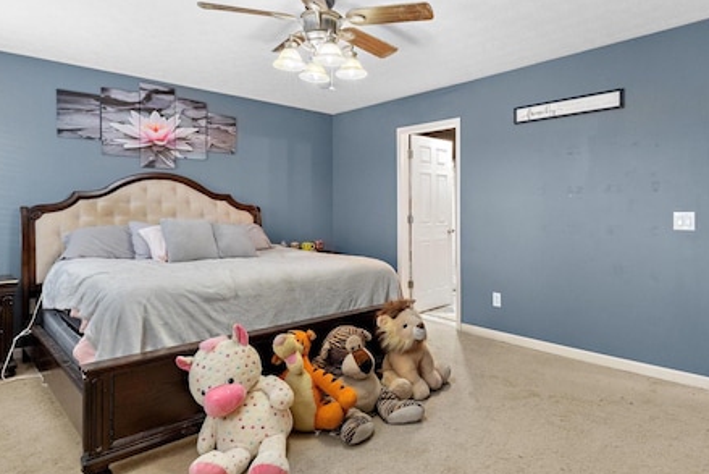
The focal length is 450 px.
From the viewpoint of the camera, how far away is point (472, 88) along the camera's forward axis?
420 centimetres

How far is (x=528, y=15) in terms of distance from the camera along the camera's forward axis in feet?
9.02

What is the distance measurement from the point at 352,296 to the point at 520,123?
2144 millimetres

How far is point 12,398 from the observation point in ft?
10.4

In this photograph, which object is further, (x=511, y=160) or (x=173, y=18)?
(x=511, y=160)

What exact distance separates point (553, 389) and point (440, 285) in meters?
2.63

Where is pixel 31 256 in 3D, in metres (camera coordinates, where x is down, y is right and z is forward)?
(0.14, -2.55, 3.95)

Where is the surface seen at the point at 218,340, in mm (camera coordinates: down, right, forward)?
(492, -639, 2315)

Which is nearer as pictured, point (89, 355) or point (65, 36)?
point (89, 355)

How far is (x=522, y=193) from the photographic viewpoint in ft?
12.6

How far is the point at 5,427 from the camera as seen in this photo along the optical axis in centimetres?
277

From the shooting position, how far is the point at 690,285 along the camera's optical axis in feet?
9.42

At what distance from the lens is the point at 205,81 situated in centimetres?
451

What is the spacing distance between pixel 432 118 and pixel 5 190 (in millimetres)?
3749

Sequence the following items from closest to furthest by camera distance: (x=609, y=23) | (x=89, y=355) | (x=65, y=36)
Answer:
(x=89, y=355), (x=609, y=23), (x=65, y=36)

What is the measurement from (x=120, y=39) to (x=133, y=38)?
0.39 feet

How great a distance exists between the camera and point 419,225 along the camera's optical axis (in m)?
5.20

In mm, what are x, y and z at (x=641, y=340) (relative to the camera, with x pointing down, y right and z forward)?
(753, 2107, 3132)

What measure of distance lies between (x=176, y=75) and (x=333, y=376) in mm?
3226

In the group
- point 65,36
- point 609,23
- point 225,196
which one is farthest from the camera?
point 225,196

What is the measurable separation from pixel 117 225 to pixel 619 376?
4.25 meters

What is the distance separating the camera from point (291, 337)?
2479 mm
